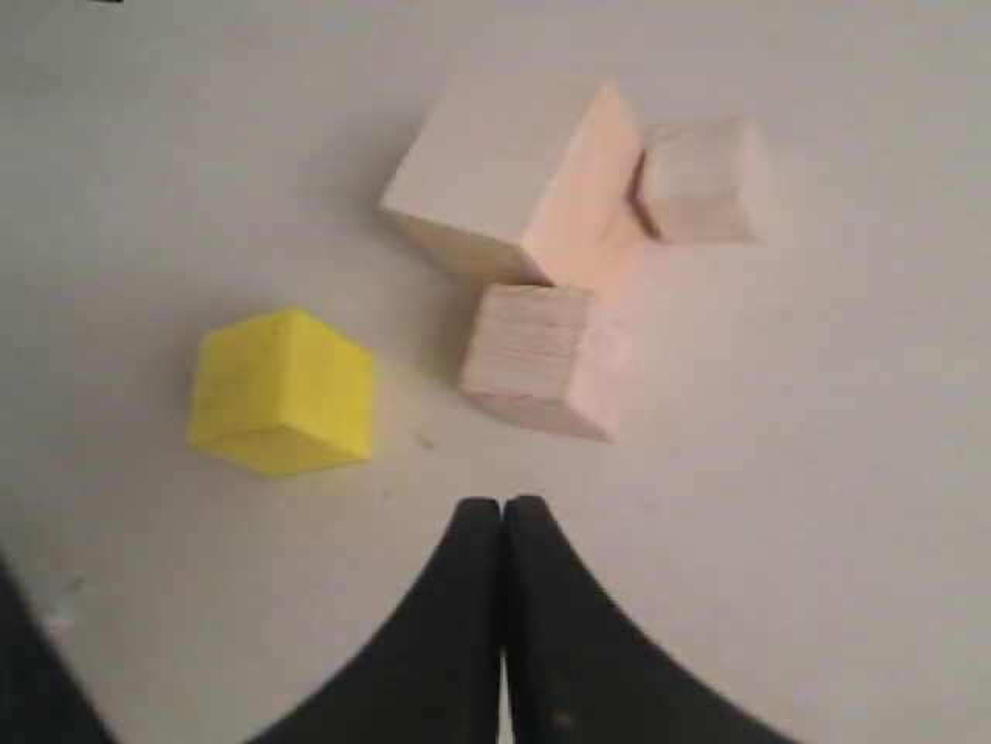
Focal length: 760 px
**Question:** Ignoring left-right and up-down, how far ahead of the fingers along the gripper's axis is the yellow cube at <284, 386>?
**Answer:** 21.7 centimetres.

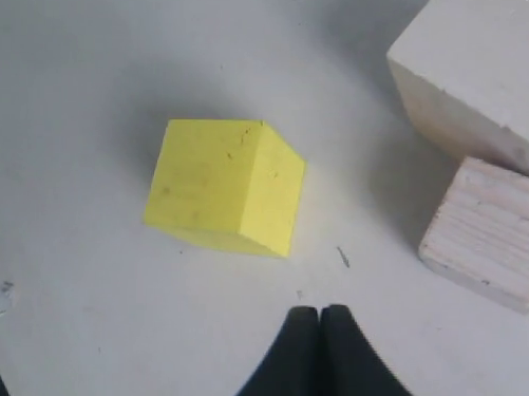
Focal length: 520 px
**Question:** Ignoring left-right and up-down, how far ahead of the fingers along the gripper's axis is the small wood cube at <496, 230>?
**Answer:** 10.1 centimetres.

